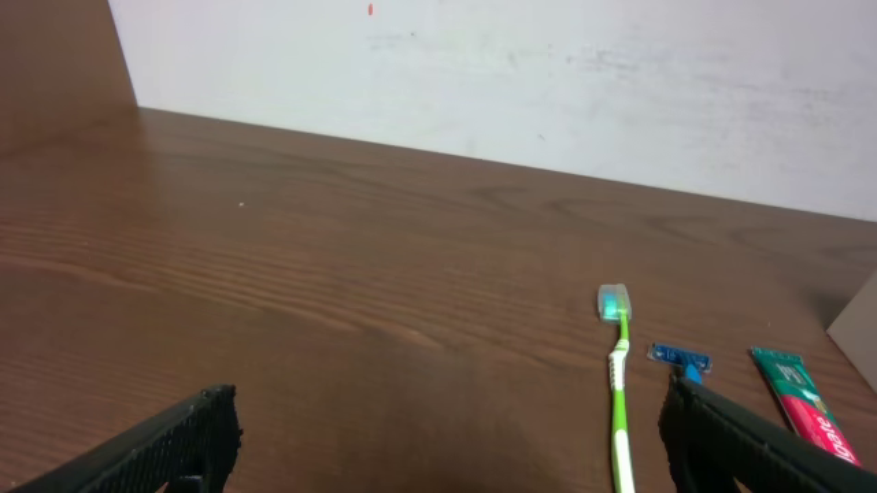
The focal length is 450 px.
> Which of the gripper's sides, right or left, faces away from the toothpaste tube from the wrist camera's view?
Left.
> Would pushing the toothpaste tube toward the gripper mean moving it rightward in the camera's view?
No.
